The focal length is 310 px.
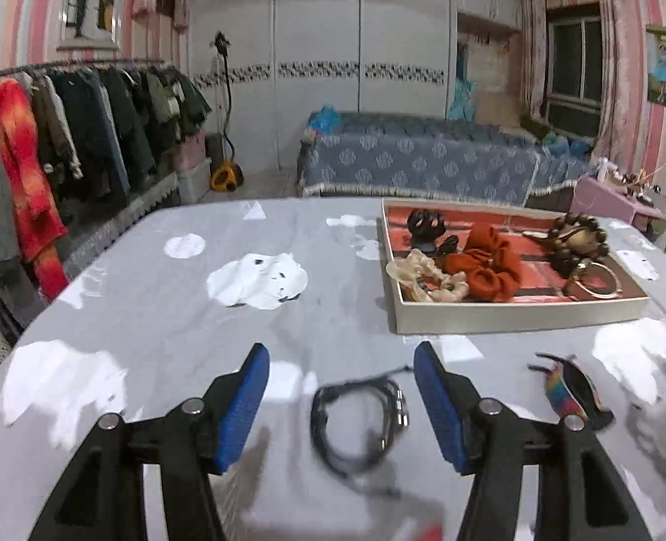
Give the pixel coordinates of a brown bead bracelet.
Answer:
(579, 236)

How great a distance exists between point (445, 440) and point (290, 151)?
3.495 metres

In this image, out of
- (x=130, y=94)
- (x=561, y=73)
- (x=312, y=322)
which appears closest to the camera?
(x=312, y=322)

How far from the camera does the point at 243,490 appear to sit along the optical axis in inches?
5.47

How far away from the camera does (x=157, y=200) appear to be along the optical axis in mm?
1924

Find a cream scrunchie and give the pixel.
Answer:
(426,279)

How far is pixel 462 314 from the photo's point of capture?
23.7 cm

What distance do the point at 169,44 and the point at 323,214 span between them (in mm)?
3331

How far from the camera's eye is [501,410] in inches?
2.69

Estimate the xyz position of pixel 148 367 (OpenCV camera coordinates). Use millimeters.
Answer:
(-153, 81, 211)

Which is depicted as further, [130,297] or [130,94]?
[130,94]

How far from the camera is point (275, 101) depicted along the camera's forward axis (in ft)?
9.600

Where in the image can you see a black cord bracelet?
(359, 422)

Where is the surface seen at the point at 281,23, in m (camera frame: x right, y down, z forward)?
(-0.564, -2.636, 2.422)

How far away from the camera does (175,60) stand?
240.1cm

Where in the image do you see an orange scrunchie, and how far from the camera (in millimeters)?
(487, 264), 288 millimeters

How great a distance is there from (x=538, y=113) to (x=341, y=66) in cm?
224.9

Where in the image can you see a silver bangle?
(593, 283)

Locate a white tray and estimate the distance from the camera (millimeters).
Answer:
[512,319], 238 millimeters

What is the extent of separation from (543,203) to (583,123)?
5.380 ft

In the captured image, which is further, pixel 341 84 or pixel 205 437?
pixel 341 84

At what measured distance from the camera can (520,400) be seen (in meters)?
0.183

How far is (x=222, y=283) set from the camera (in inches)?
12.11
